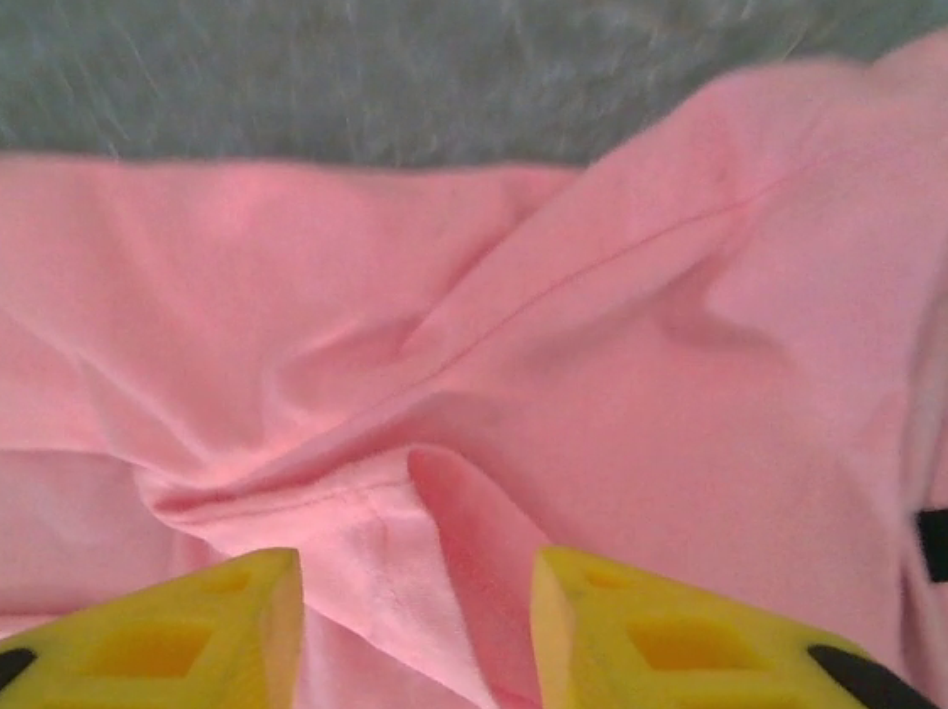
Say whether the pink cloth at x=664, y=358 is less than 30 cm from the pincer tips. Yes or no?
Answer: yes
